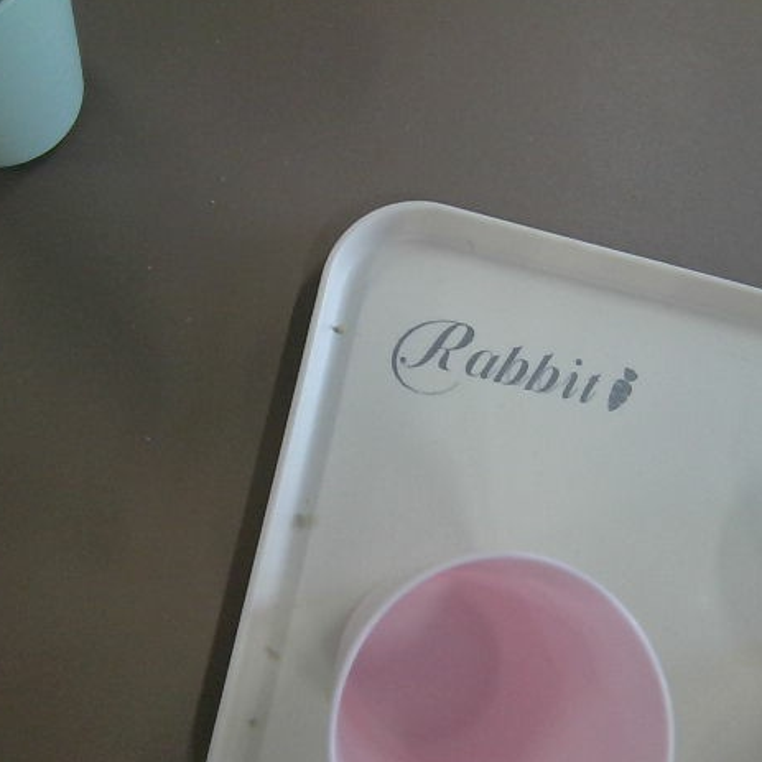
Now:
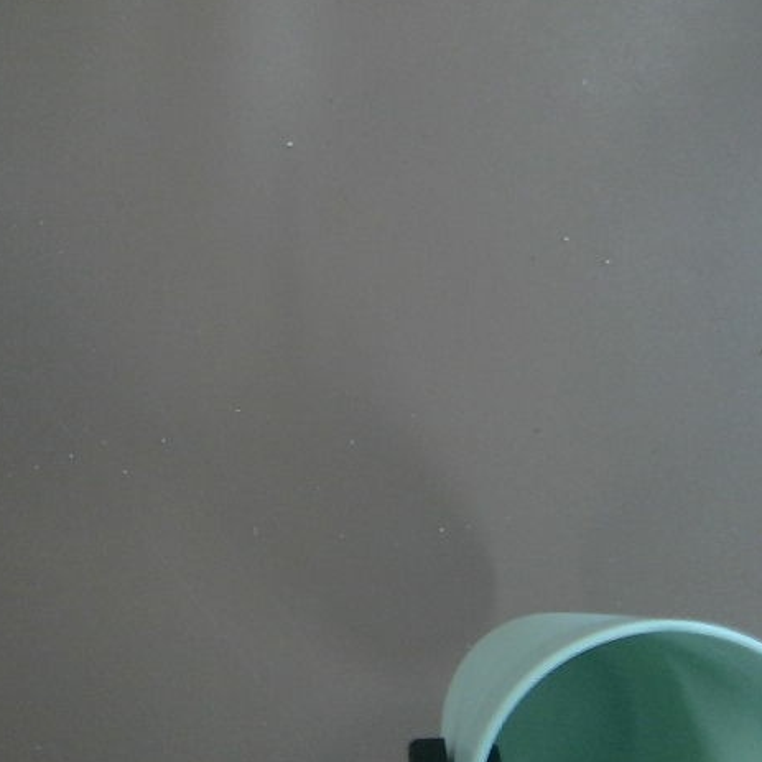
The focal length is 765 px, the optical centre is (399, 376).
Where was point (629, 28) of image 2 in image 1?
out of view
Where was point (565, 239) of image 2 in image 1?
out of view
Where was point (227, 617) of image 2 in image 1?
out of view
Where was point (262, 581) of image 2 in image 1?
out of view
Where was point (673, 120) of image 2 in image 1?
out of view
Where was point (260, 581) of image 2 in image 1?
out of view
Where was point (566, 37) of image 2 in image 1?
out of view
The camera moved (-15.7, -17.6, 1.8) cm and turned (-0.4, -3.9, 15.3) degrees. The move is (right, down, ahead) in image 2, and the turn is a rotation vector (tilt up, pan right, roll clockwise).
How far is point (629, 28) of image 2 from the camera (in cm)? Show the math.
In image 1: out of view, so can't triangulate
Depth: about 29.9 cm
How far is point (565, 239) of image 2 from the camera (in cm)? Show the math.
In image 1: out of view, so can't triangulate
Depth: about 28.0 cm
